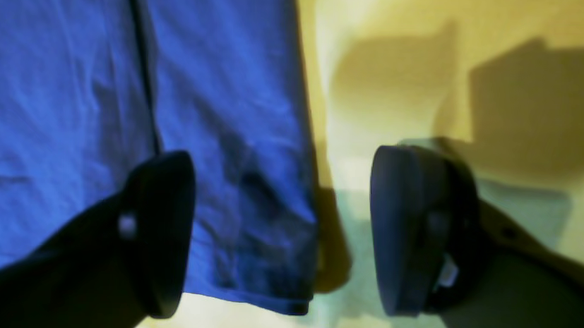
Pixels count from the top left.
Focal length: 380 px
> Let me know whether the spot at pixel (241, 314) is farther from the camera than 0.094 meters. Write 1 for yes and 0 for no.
1
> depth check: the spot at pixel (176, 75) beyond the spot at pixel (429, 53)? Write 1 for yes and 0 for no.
1
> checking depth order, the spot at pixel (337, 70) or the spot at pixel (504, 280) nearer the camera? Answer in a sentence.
The spot at pixel (504, 280) is nearer the lens.
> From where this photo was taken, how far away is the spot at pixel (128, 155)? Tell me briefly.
About 0.189 meters from the camera.
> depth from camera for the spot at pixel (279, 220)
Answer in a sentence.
The camera is 0.164 meters from the spot at pixel (279, 220).
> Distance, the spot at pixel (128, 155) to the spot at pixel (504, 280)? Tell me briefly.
0.170 meters or so.
